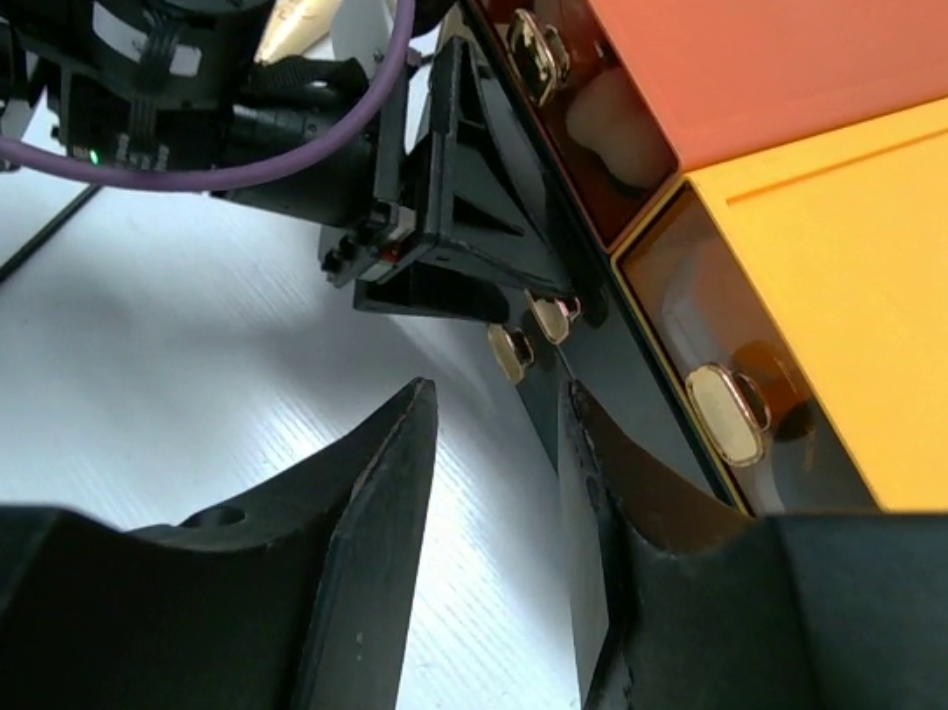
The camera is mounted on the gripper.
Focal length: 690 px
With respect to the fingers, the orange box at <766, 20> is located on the right.
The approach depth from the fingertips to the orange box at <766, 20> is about 20.2 centimetres.
